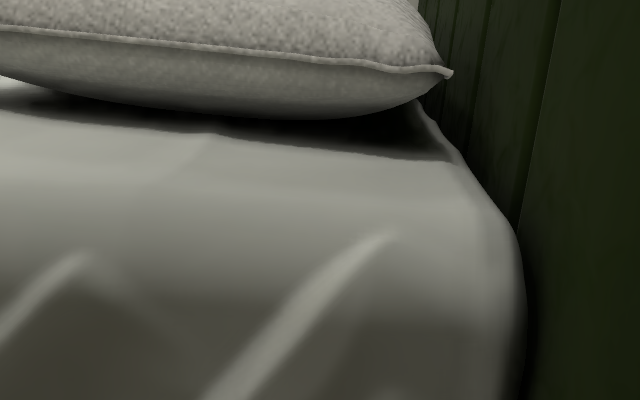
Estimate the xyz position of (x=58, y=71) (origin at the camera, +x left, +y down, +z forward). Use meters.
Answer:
(0.198, -0.097, 0.455)

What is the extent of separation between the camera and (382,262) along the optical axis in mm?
273

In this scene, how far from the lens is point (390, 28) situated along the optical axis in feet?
1.369

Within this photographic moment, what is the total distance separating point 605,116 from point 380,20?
0.724ft

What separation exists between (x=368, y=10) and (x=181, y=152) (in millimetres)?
168

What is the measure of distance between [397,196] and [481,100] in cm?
17.9

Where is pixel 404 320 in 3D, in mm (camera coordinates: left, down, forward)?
(-38, 55, 272)

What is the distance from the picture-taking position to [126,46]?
435 millimetres

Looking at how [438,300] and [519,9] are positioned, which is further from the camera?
[519,9]

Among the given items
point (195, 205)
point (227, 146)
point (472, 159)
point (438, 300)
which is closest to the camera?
point (438, 300)

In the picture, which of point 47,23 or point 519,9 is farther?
point 47,23

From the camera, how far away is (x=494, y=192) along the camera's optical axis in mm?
398

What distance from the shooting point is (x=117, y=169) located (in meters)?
0.333

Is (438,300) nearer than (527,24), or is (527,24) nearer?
(438,300)

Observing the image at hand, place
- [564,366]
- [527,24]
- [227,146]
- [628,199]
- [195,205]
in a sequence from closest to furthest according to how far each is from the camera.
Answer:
[628,199], [564,366], [195,205], [527,24], [227,146]

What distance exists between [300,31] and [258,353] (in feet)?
0.774

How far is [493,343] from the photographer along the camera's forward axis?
27.6 cm

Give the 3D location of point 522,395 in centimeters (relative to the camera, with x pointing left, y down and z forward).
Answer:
(-10.0, 9.7, 29.7)

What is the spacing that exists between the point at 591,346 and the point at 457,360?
0.069m

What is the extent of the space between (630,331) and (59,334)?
233mm

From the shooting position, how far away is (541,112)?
316 mm

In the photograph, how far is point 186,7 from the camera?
0.431 meters

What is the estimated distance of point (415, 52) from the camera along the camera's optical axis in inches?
16.02
